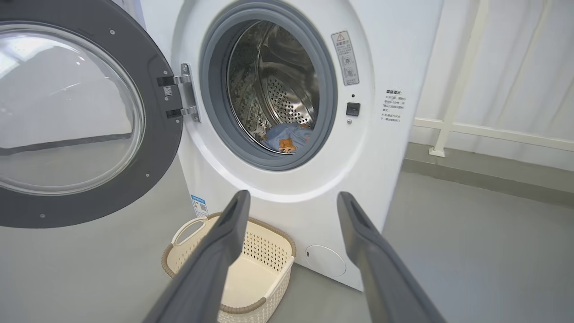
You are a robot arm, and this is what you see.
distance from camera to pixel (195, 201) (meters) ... 0.689
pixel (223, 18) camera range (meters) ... 0.398
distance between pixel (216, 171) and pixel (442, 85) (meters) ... 0.943
